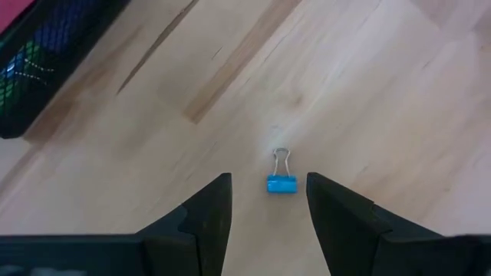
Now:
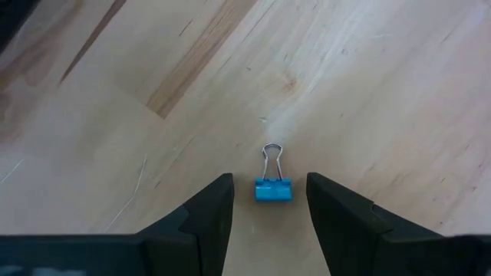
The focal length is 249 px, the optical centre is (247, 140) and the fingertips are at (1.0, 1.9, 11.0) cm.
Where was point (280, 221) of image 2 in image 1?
[288, 211]
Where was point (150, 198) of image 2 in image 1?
[182, 189]
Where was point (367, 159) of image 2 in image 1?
[360, 161]
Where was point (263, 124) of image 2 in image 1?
[275, 131]
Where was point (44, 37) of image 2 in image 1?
[106, 59]
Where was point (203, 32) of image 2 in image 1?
[229, 58]
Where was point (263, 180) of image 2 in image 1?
[274, 176]
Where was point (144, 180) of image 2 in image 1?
[178, 174]
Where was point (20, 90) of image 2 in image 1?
[86, 99]
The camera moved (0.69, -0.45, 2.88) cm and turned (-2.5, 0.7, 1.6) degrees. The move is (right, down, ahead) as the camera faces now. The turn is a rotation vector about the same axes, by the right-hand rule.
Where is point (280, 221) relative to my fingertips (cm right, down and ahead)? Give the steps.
Same point in image 1: (288, 211)
Lens distortion: small
Corrected for the turn = (288, 211) rotated by (2.5, -0.7, -1.6) degrees = (286, 198)
Disparity in y = 198 - 221 = -23 px
Pixels from centre = 198 - 140 = 58 px
Depth = (focal length * move down - pixels from centre * move ahead) / disparity = (249 * (-0.45) - 58 * 2.88) / (-23) = (-112.05 - 167.04) / (-23) = -279.09 / (-23) = 12.1 cm
Right of the camera = (x - centre x) * depth / focal length = (280 - 247) * 12.1 / 249 = 1.6 cm
Down from the camera = (y - centre y) * depth / focal length = (221 - 140) * 12.1 / 249 = 3.9 cm
From the fingertips = (right, down, depth) - fingertips = (1.6, 3.9, 12.1) - (1.0, 1.9, 11.0) = (0.6, 2.0, 1.1) cm
Between the fingers? no
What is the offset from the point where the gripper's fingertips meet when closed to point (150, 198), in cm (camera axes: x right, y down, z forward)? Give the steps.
Same point in image 1: (182, 189)
Lens distortion: small
Corrected for the turn = (182, 189) rotated by (2.5, -0.7, -1.6) degrees = (180, 180)
Disparity in x = 180 - 150 = 30 px
Pixels from centre = 180 - 247 = -67 px
Depth = (focal length * move right - pixels from centre * move ahead) / disparity = (249 * 0.69 - (-67) * 2.88) / 30 = (171.81 - (-192.96)) / 30 = 364.77 / 30 = 12.2 cm
Right of the camera = (x - centre x) * depth / focal length = (150 - 247) * 12.2 / 249 = -4.8 cm
Down from the camera = (y - centre y) * depth / focal length = (198 - 140) * 12.2 / 249 = 2.8 cm
From the fingertips = (right, down, depth) - fingertips = (-4.8, 2.8, 12.2) - (1.0, 1.9, 11.0) = (-5.8, 0.9, 1.2) cm
Between the fingers? no
